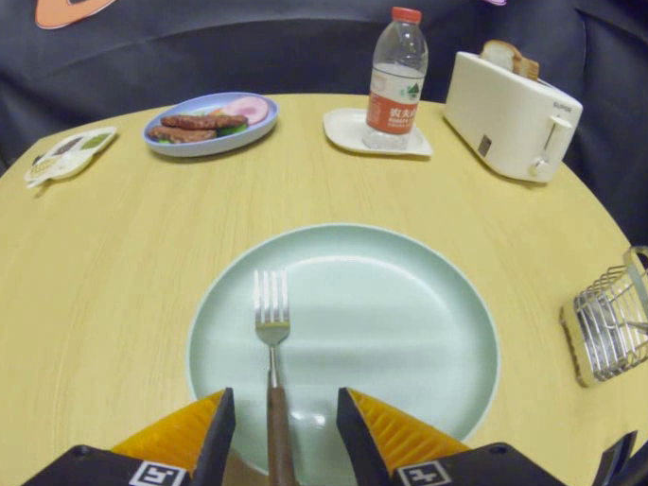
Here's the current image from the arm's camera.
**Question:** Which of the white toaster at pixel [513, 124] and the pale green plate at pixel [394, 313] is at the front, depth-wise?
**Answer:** The pale green plate.

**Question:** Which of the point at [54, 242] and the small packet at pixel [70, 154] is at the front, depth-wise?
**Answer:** The point at [54, 242].

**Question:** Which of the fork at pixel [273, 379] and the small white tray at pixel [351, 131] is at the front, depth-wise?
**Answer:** The fork.

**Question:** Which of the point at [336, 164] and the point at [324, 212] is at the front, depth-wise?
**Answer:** The point at [324, 212].

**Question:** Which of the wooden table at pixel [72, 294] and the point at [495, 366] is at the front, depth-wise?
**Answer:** The point at [495, 366].

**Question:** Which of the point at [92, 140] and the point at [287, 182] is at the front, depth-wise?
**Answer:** The point at [287, 182].

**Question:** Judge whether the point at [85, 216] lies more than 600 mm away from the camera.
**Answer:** nope

